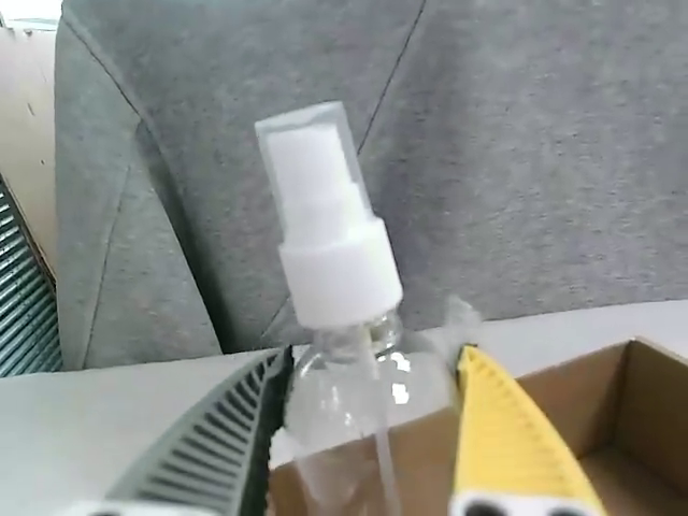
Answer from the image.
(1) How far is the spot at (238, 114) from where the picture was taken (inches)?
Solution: 10.3 inches, roughly.
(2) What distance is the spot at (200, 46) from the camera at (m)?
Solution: Looks like 0.245 metres.
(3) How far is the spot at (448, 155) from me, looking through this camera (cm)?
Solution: I'd say 26.4 centimetres.
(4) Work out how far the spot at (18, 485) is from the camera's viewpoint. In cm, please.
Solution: Roughly 20.8 centimetres.
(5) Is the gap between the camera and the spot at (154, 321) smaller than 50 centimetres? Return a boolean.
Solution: True
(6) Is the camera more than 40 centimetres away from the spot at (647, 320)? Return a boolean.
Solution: False
